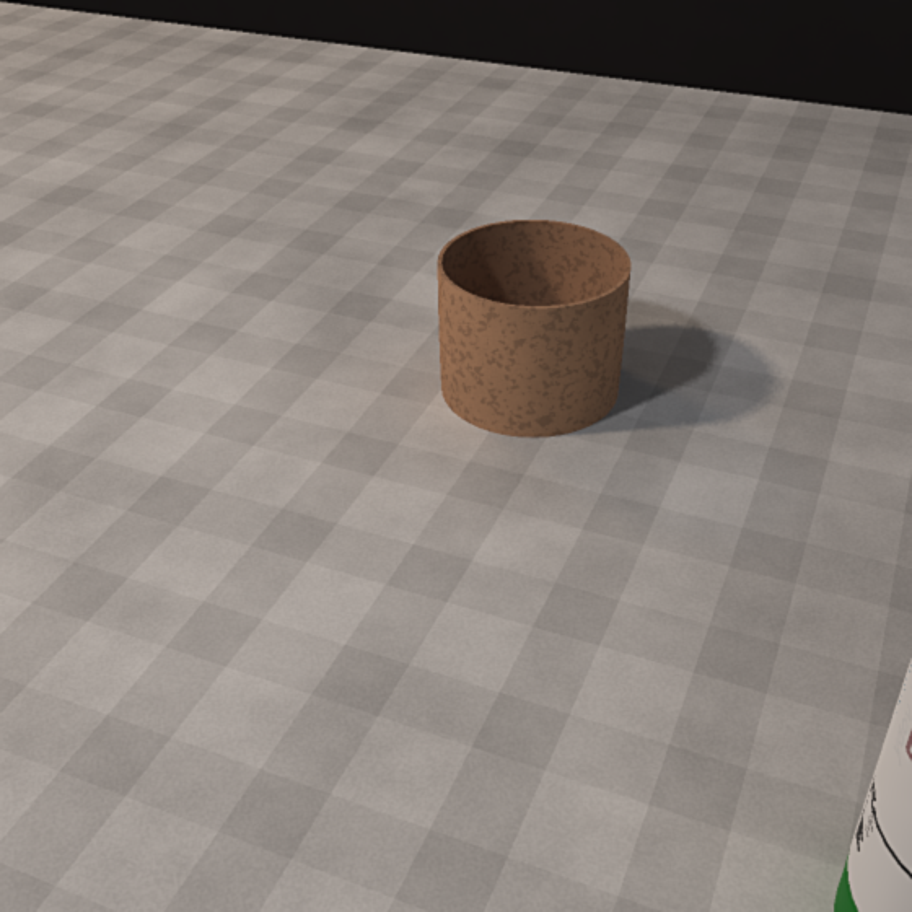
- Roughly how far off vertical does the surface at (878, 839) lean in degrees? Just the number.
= 0
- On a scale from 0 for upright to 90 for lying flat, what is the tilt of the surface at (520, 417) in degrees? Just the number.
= 1
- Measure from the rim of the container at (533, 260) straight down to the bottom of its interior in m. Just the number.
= 0.043
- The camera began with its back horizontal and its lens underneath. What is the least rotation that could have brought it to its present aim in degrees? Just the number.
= 53
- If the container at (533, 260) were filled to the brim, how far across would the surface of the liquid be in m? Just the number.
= 0.058
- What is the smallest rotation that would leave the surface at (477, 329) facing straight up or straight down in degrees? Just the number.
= 90
